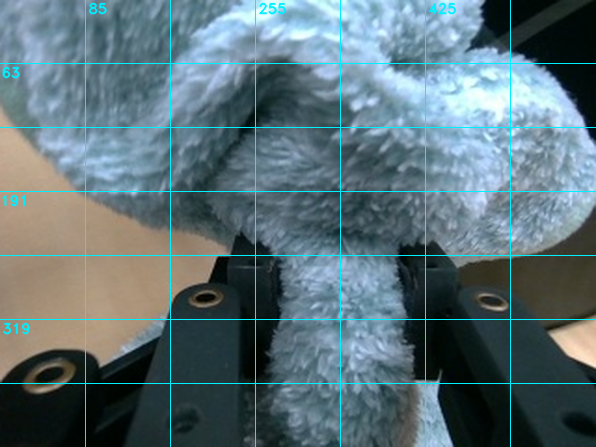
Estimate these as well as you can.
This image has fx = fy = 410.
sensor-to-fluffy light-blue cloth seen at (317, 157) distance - 7.6 cm
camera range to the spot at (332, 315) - 7.6 cm
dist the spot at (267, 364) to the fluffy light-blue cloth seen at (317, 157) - 4.1 cm
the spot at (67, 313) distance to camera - 15.9 cm
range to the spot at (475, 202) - 8.1 cm
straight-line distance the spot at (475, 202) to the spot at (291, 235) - 3.7 cm
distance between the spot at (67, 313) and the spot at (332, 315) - 13.0 cm
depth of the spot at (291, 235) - 8.4 cm
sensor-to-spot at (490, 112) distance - 7.6 cm
